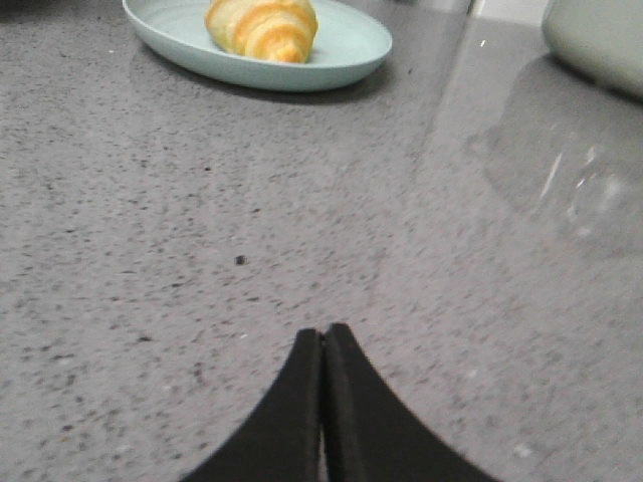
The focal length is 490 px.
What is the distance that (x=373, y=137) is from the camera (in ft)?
1.030

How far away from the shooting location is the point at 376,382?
0.087 meters

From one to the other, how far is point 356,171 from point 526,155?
136mm

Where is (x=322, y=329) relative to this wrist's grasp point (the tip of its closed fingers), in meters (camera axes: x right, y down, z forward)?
(-0.002, 0.004, 0.061)

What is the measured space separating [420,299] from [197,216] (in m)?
0.102

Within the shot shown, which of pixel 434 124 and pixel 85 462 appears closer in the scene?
pixel 85 462

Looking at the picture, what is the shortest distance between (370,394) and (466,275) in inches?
5.80

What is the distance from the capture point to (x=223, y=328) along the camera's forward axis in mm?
170

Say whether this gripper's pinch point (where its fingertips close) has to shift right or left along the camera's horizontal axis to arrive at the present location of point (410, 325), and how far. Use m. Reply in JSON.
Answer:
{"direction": "right", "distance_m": 0.032}

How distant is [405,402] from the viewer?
161mm

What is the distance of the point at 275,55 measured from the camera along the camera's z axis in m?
0.333

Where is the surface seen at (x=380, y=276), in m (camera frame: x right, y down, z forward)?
(0.023, 0.020, 0.208)

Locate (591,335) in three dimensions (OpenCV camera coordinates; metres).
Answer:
(0.109, 0.043, 0.204)

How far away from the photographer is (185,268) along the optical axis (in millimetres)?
189

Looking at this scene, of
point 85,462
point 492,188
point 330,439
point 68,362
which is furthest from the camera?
point 492,188

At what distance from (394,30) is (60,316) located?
47.2cm

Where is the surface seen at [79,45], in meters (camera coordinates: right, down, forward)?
(-0.169, -0.127, 0.341)

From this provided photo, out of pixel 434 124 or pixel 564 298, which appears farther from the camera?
pixel 434 124

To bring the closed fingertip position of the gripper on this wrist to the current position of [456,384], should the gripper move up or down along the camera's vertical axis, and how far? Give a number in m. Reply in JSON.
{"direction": "down", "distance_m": 0.021}

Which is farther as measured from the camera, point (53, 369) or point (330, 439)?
point (53, 369)

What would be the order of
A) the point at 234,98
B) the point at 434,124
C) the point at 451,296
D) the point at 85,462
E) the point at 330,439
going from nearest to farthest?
the point at 330,439
the point at 85,462
the point at 451,296
the point at 234,98
the point at 434,124

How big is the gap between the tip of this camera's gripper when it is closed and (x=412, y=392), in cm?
6.0

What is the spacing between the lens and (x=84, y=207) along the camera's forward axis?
20.6 centimetres

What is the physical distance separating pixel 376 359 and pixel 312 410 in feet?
0.318

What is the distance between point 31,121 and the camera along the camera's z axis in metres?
0.252

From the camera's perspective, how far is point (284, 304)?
185 mm

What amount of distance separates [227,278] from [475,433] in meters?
0.102
